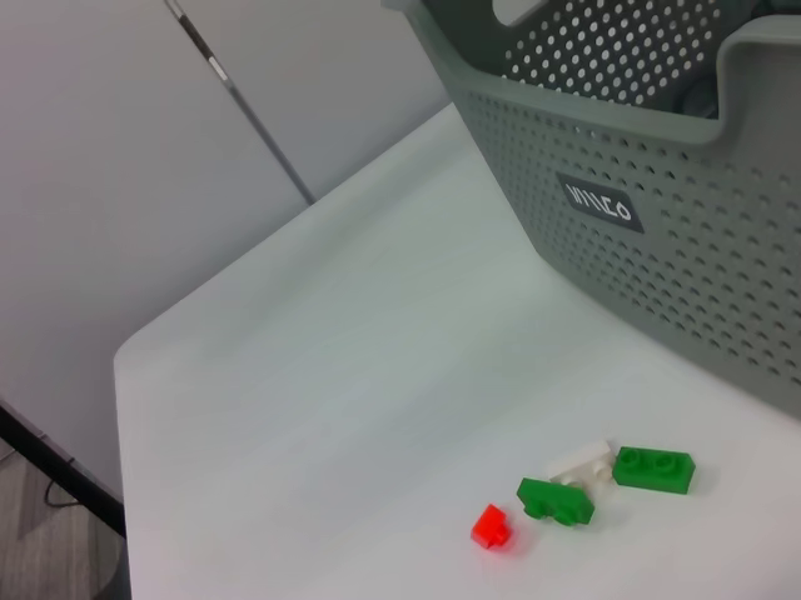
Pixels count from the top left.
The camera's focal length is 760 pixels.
the small green block at column 641, row 468 real-world length	3.3 cm
the small green block at column 641, row 468 observed depth	33.7 cm
the small green block at column 641, row 468 - width	1.7 cm
